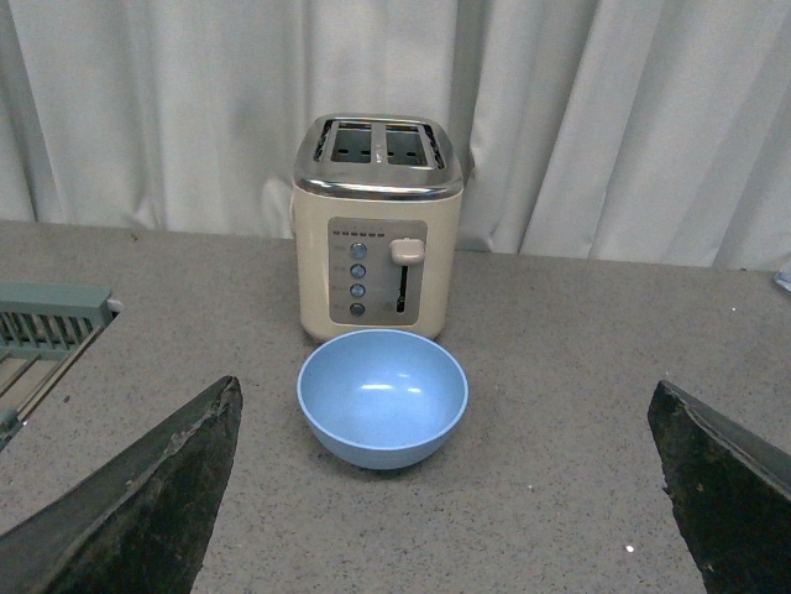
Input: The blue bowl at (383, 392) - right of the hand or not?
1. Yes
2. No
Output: 2.
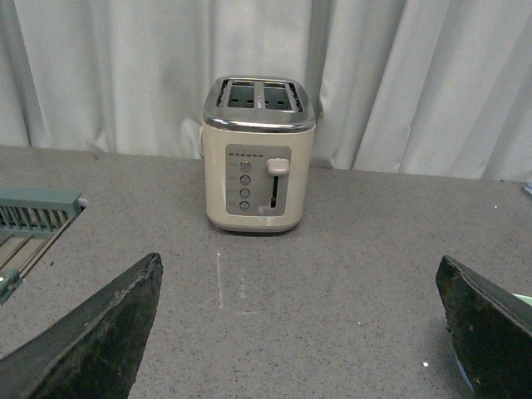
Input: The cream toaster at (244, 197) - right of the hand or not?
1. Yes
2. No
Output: 2.
